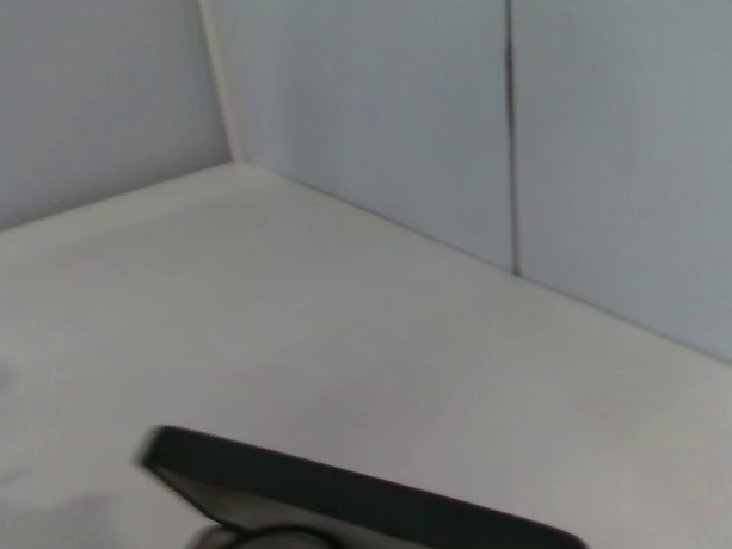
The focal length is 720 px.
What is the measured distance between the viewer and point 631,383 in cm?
49.0

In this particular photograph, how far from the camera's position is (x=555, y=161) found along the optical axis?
528mm

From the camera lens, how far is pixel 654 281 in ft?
1.663

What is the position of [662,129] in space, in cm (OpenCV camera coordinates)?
(18.3, -9.0, 44.8)

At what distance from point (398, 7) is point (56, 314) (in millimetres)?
385

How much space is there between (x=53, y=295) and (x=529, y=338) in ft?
1.375

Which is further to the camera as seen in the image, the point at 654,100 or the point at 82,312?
the point at 82,312

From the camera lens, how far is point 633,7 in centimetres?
42.0

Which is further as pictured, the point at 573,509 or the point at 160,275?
the point at 160,275

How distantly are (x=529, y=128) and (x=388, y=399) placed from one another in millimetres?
223

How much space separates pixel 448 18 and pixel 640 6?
0.547 ft

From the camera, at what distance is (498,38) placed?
516 mm

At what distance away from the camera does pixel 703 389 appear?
0.477m

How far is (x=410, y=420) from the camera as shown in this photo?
1.568 feet

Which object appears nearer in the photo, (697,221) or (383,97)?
(697,221)

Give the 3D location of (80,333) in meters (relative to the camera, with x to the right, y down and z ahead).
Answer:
(-0.233, 0.048, 0.601)

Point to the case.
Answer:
(373, 501)

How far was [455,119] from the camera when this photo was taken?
0.592 meters
